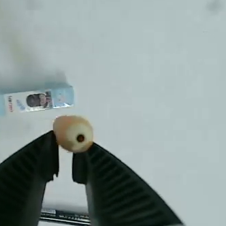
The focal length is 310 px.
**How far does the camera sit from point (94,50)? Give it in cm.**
24.7cm

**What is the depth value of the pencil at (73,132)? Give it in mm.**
126mm

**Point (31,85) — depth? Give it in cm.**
24.2cm

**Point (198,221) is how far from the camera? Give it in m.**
0.317m

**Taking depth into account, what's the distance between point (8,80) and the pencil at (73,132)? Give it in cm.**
13.3cm

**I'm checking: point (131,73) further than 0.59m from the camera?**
no

